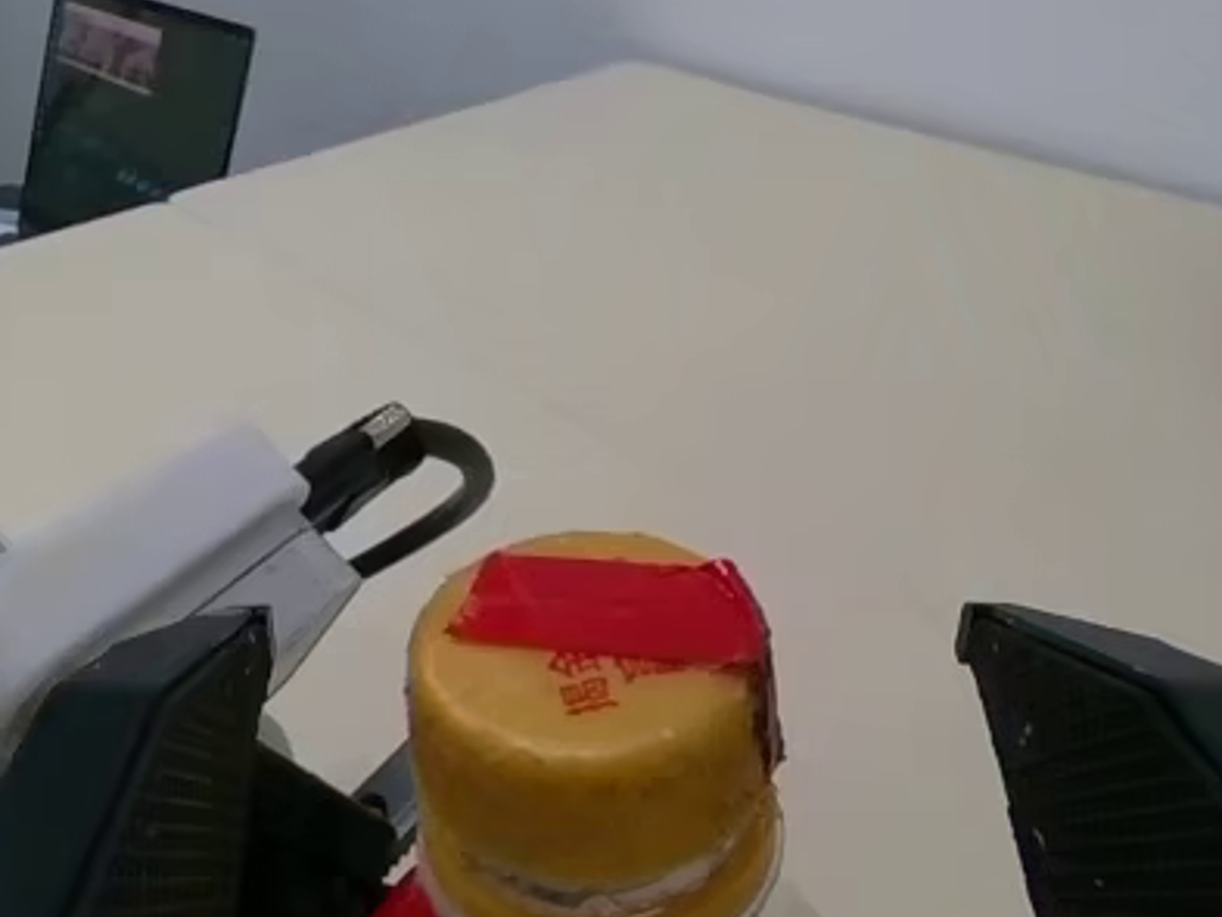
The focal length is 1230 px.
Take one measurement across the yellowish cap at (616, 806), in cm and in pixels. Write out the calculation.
True size ≈ 3.1 cm
Endpoints: (410, 723), (773, 870)
Size in pixels = √((773 − 410)² + (870 − 723)²) = 392 px
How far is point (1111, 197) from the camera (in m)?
0.615
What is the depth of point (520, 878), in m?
0.091
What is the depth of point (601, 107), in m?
0.795
